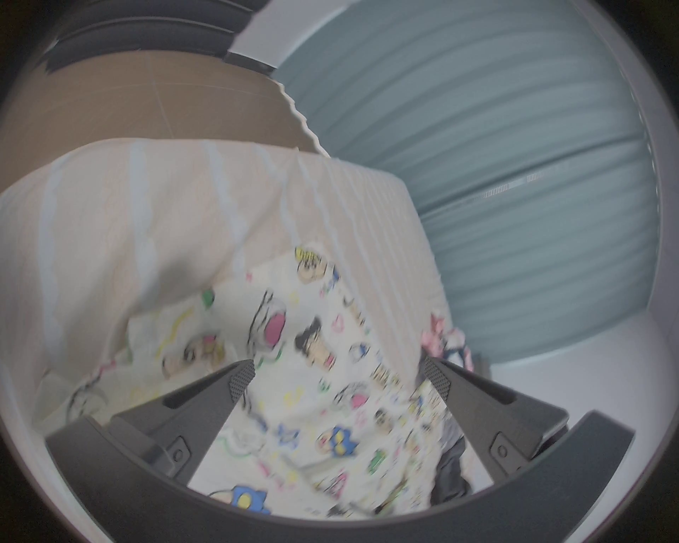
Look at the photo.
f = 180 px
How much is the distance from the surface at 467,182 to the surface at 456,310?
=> ~1.005 m
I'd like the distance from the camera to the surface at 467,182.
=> ~0.936 m
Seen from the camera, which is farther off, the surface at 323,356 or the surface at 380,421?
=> the surface at 380,421
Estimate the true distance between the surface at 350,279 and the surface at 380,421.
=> ~0.223 m
